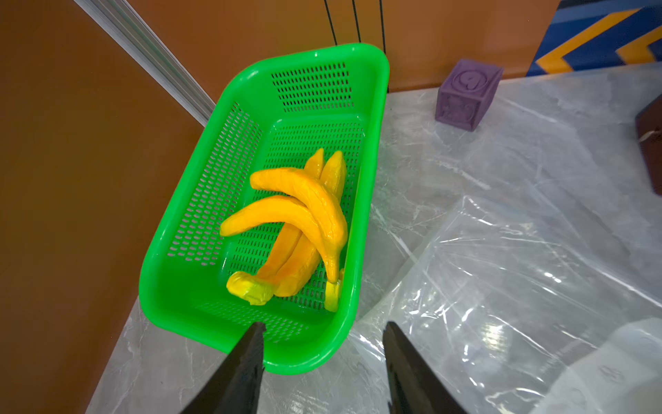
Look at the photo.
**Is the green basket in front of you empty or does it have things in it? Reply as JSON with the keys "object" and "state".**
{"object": "green basket", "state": "has things in it"}

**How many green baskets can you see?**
You can see one green basket.

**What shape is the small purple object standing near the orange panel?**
Roughly a cube

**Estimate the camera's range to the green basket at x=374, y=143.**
~24.8 cm

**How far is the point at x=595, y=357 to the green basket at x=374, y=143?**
~26.4 cm

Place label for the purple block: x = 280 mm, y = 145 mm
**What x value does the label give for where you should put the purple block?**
280 mm

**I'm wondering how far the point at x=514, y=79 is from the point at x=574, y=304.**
~28.8 cm

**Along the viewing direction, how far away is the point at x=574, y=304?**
~22.0 cm

